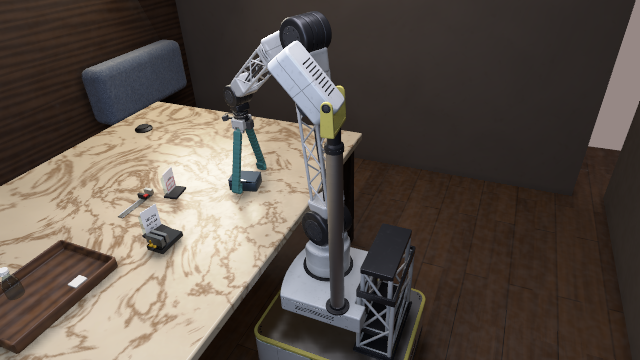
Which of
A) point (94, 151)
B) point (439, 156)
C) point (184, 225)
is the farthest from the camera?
point (439, 156)

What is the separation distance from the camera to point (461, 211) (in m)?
3.018

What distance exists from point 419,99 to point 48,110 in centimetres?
248.8

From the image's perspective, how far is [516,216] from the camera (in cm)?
295.0

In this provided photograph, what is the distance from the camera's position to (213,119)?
266.4 cm

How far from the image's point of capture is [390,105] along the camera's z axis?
3.328 metres

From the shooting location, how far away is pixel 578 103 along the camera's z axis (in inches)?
110.29

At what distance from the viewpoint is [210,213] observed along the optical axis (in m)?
1.854

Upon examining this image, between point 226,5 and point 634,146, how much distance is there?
297.9 cm

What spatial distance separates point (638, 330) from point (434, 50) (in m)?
1.971

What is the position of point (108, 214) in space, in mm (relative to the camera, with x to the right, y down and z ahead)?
(-902, 147, 1875)

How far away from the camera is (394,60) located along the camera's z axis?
3.138 metres

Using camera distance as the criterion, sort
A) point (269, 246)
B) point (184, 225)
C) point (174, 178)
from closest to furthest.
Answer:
point (269, 246) < point (184, 225) < point (174, 178)

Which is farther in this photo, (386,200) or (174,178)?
(386,200)

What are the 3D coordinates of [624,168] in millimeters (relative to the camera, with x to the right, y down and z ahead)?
(1892, -71, 2733)

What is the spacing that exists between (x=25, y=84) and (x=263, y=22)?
1.663 metres

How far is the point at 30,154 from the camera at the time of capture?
2731 millimetres

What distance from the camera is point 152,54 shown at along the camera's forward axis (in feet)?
10.652

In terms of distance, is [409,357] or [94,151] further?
[94,151]

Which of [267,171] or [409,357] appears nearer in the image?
[409,357]

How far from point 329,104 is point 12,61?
232.0 cm

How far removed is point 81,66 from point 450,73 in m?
2.496

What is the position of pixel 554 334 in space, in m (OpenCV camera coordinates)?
(1.150, 0.757, 2.156)
